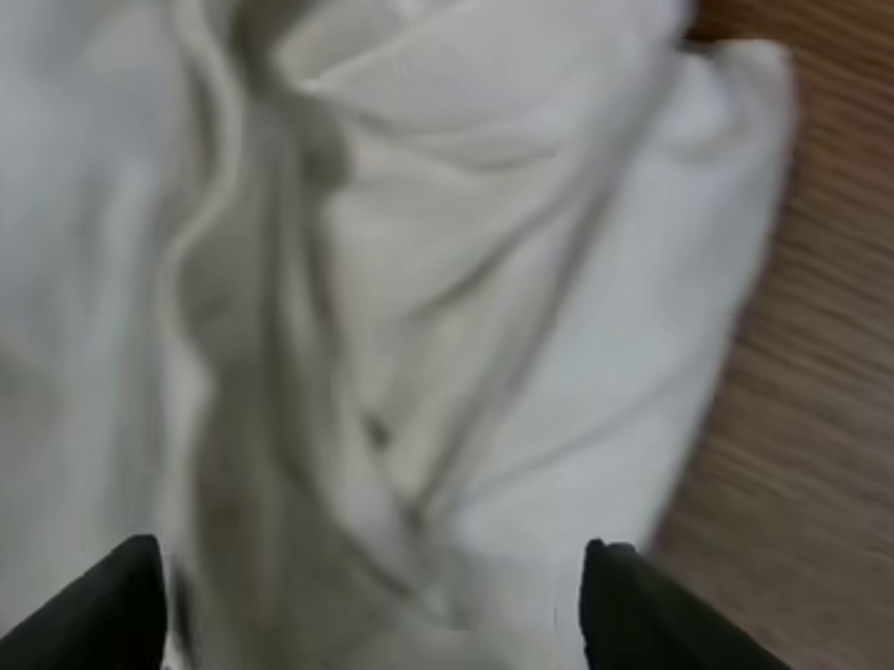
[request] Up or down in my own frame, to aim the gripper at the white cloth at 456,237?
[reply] The gripper should go up.
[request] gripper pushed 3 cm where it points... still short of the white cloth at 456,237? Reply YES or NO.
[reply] YES.
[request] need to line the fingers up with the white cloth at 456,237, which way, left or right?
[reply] Right, that's it.
